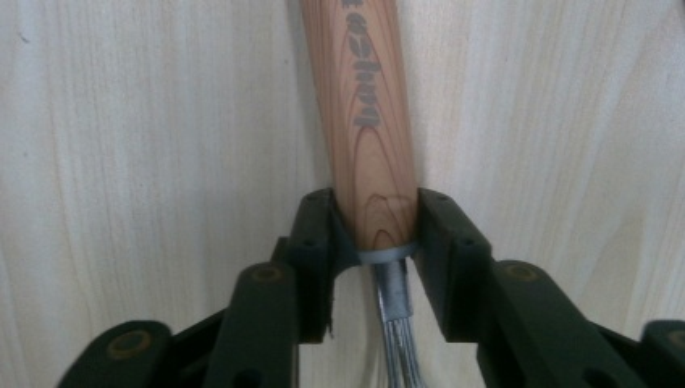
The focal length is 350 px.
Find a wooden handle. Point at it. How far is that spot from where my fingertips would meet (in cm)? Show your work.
Where the fingertips would meet: pixel (369, 214), depth ≈ 11.2 cm
Wooden handle: pixel (351, 26), depth ≈ 7.3 cm
Ahead = object depth − fingertip depth = 7.3 − 11.2 = -3.9 cm
Right of the fingertips ≈ -0.7 cm
Down from the fingertips ≈ -4.2 cm
Total distance = √(ahead² + right² + down²) = √((-3.9)² + (-0.7)² + (-4.2)²) = 5.8 cm
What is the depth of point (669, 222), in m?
0.125
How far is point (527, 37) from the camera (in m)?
0.102
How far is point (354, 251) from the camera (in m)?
0.084
